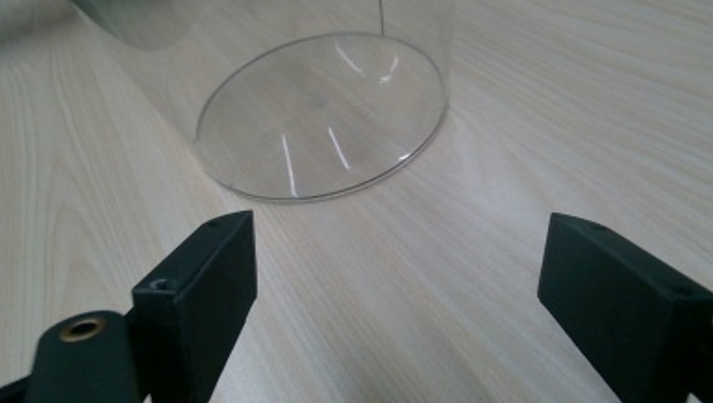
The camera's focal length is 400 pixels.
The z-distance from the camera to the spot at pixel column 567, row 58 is 0.21 m.
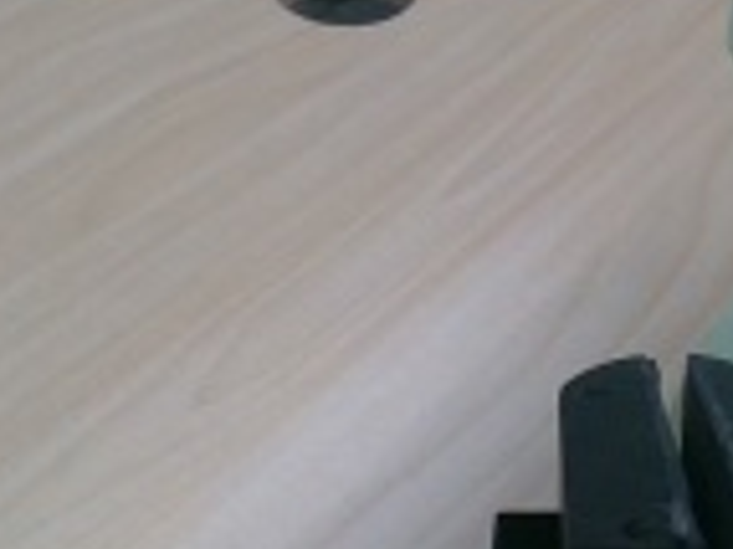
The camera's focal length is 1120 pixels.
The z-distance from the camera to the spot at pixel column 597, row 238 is 0.32 m.
